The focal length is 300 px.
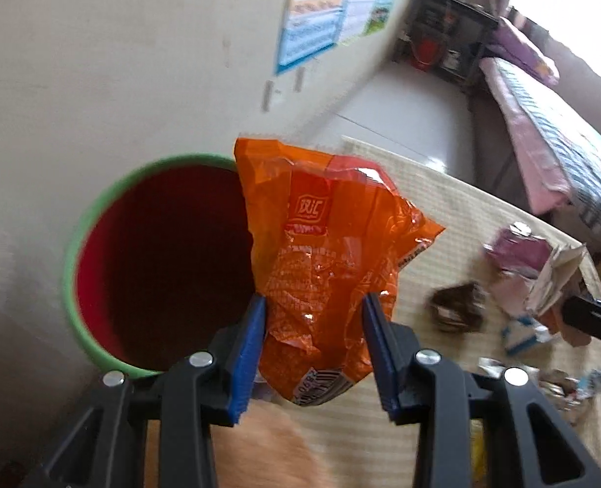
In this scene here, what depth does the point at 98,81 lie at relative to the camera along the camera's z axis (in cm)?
25.3

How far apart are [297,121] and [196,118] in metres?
0.542

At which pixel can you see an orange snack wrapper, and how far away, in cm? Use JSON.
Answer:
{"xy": [328, 251], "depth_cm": 13.0}

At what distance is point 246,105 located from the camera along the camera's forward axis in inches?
24.10

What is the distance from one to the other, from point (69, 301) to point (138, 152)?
0.268 m

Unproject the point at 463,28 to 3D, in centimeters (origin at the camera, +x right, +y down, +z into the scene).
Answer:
(138.1, -183.0, 180.2)

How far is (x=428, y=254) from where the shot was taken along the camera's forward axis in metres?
0.335

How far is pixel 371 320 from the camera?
99mm

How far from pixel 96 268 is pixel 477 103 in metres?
2.183

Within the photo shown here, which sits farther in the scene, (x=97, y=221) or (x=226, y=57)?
(x=226, y=57)

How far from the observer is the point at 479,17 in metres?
1.596

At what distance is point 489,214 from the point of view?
1.330 feet

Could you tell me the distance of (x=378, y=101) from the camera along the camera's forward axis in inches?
59.71

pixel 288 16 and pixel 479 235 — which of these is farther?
pixel 288 16

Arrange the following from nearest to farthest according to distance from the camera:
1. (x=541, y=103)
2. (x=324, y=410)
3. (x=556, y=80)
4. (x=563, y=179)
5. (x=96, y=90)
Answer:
(x=324, y=410) < (x=96, y=90) < (x=563, y=179) < (x=541, y=103) < (x=556, y=80)

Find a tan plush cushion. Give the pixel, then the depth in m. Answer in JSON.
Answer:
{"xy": [279, 482], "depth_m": 0.130}

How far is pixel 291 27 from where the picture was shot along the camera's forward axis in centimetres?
56.8

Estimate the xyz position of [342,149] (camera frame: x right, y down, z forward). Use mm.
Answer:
(61, -136, 420)

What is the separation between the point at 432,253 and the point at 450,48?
2571mm
